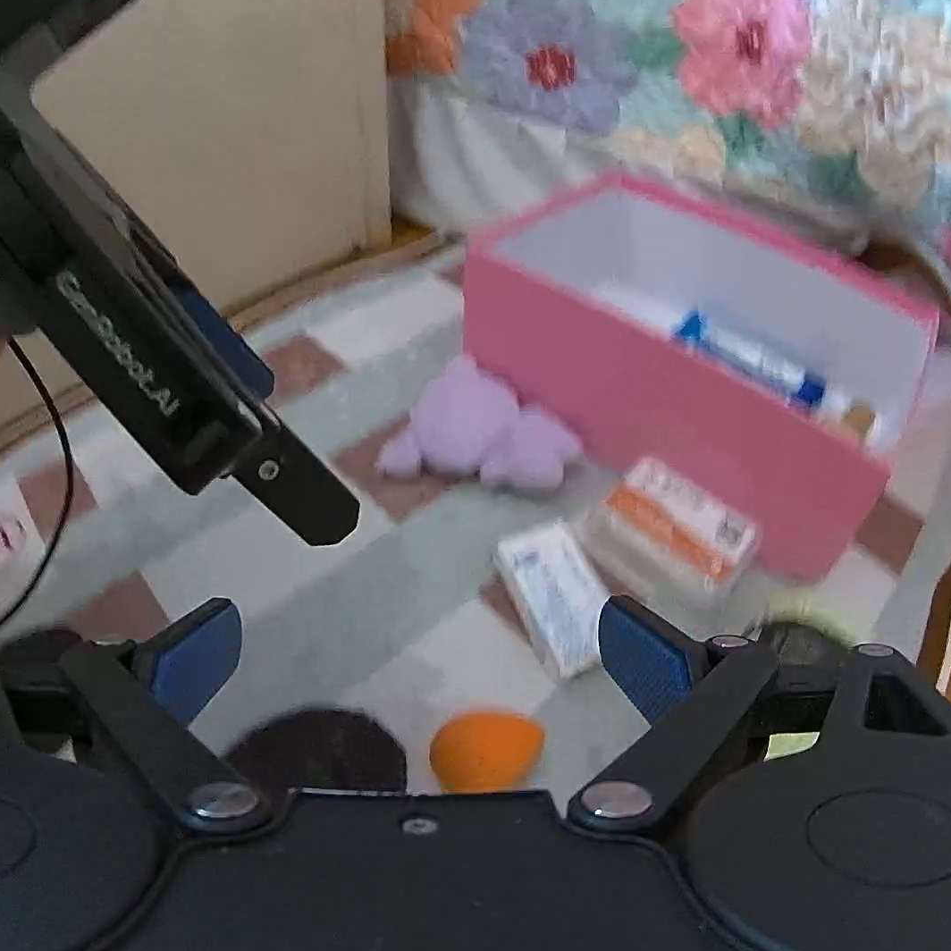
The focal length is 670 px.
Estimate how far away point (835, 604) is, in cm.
32.7
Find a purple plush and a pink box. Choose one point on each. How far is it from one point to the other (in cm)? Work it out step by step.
Purple plush: pixel (468, 425), depth ≈ 38.6 cm
Pink box: pixel (572, 349), depth ≈ 37.4 cm
Gap across the image ≈ 7.4 cm
Depth gap = 38.6 - 37.4 = 1.2 cm
Distance = sqrt(gap across the image^2 + depth gap^2) = sqrt(7.4^2 + 1.2^2) = 7.5 cm
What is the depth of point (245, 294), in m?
0.541
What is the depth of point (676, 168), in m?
0.506
